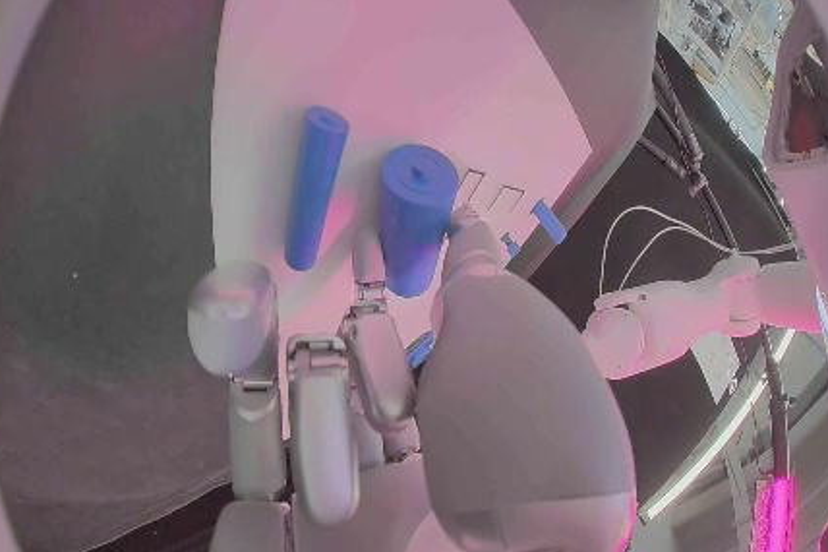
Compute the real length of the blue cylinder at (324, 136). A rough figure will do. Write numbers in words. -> Two inches.
